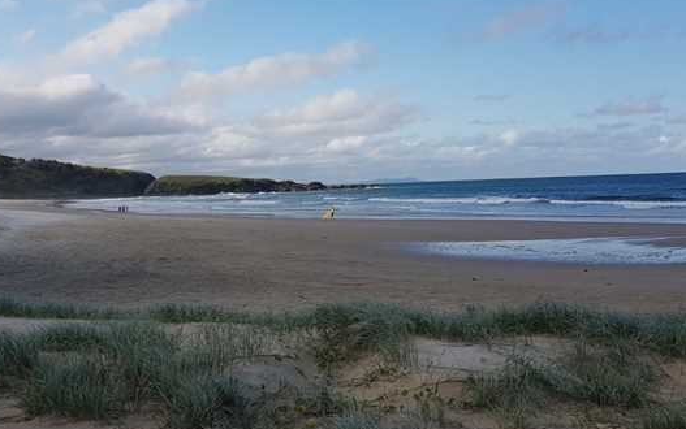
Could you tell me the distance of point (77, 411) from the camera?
205 inches

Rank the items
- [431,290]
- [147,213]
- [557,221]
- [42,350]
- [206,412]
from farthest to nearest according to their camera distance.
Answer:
[147,213], [557,221], [431,290], [42,350], [206,412]

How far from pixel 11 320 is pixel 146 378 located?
3.74 m

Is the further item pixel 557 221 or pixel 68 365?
pixel 557 221

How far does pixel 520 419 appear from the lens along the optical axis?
541 centimetres

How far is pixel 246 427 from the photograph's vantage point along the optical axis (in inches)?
202

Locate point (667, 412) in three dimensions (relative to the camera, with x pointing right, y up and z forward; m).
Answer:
(2.23, -1.37, 5.35)

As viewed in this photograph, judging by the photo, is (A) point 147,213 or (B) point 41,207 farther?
(B) point 41,207

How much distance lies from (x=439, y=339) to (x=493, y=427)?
2260 millimetres

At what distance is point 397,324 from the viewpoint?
7.58m

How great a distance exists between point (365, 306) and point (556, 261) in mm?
13325

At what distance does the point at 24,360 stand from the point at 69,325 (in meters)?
1.19

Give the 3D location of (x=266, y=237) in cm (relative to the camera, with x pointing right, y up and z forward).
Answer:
(-301, -88, 2818)

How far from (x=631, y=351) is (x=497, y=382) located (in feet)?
5.73

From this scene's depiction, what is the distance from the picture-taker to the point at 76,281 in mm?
16253

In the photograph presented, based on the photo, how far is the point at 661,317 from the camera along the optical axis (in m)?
7.84

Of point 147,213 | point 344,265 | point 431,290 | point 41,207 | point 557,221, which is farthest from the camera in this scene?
point 41,207

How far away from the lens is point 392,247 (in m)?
24.9

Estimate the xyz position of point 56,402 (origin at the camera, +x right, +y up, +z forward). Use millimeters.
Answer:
(-2112, -1389, 5258)

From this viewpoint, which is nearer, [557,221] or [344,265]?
[344,265]

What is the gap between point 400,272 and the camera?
60.3ft

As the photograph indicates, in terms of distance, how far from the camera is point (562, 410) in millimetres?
5771

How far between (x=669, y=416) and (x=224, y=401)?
308 cm
